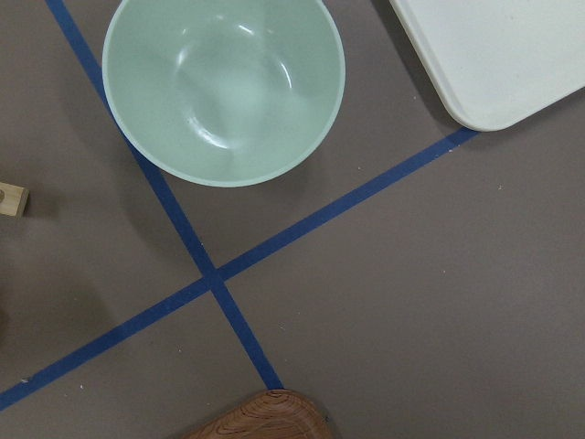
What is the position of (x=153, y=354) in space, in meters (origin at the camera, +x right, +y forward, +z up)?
(-0.092, 0.280, -0.088)

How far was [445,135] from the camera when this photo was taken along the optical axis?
0.303m

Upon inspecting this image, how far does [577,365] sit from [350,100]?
0.827 feet

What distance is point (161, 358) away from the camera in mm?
281

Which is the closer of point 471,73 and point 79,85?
point 79,85

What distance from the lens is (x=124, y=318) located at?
28.0 cm

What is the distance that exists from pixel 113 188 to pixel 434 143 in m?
0.224

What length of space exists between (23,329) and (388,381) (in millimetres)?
245

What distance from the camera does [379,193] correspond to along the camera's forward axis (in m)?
0.298

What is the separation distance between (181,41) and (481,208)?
23.5 centimetres

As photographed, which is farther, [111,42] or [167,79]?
[167,79]

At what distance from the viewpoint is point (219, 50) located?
28.0cm

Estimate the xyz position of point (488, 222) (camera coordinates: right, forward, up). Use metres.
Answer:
(0.141, 0.304, -0.001)

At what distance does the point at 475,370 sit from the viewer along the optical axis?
0.299 m

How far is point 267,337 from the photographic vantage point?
28.7 centimetres

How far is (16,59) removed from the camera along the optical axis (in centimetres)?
28.0

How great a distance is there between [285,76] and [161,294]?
166mm

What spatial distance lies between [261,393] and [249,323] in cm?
4.7

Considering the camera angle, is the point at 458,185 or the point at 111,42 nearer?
the point at 111,42

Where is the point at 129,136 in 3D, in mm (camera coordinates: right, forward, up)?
(-88, 229, 46)

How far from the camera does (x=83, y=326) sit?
277 millimetres

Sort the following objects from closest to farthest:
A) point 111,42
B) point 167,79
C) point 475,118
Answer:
point 111,42 → point 167,79 → point 475,118

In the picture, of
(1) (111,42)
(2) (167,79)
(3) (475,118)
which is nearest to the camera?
(1) (111,42)
